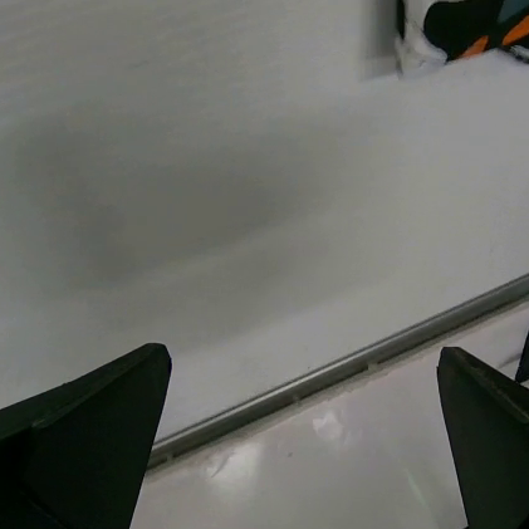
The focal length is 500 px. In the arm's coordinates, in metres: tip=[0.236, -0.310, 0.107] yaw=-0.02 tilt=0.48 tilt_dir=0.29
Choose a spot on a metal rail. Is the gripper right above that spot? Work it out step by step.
Metal rail: pixel (429, 328)
Where the gripper would land: (210, 206)
Gap right in the image ~ 0.138 m
Gap up in the image ~ -0.139 m
Image right, in the arm's axes = (cos(yaw), sin(yaw)) = (cos(-0.02), sin(-0.02)) = (1.000, -0.020)
Image up, in the arm's axes = (-sin(yaw), cos(yaw)) = (0.020, 1.000)
Move = gap right * image right + gap up * image up = 0.138 * (1.000, -0.020) + (-0.139) * (0.020, 1.000) = (0.135, -0.142) m
New position = tip + move = (0.236, -0.310) + (0.135, -0.142) = (0.371, -0.452) m
Length of the move = sqrt(0.135**2 + (-0.142)**2) = 0.196 m
Lined up (within 0.02 m)? 0.196 >= 0.02, so no
